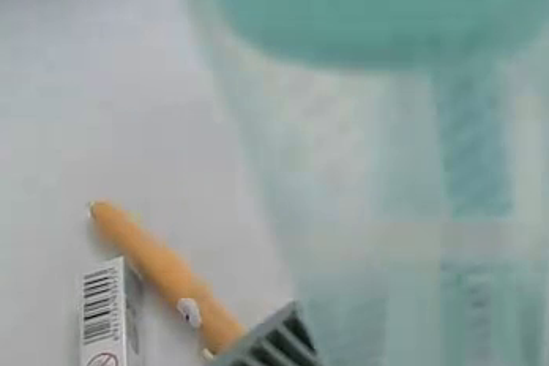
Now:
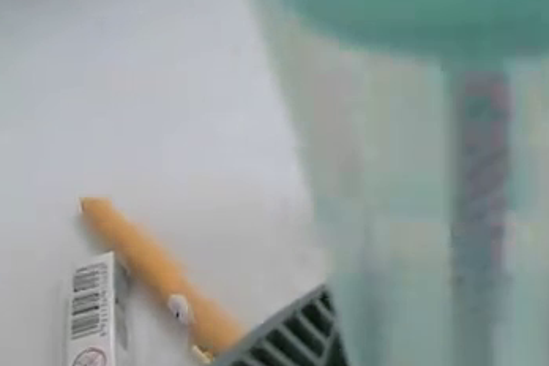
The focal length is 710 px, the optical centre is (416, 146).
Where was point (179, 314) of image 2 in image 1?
[188, 317]
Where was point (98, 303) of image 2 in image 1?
[109, 308]
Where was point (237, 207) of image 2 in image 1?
[243, 210]
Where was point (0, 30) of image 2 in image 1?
[4, 38]
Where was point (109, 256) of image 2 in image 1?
[119, 261]
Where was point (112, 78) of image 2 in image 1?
[117, 83]
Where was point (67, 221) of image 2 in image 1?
[77, 227]
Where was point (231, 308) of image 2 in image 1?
[239, 311]
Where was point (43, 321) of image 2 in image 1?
[55, 326]
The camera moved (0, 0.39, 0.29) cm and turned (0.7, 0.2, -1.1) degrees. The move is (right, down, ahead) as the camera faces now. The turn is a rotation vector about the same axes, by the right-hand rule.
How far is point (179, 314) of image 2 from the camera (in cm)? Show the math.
In image 1: (188, 317)
Lens distortion: small
Without the rotation = (188, 317) rotated by (-0.7, -0.2, 1.1) degrees = (181, 322)
Parallax in y = 322 − 314 = 8 px, too small to triangulate
Depth ≈ 25.3 cm
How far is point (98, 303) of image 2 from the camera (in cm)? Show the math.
In image 1: (109, 308)
Lens distortion: small
Without the rotation = (109, 308) rotated by (-0.7, -0.2, 1.1) degrees = (102, 311)
Parallax in y = 311 − 303 = 8 px, too small to triangulate
Depth ≈ 24.8 cm
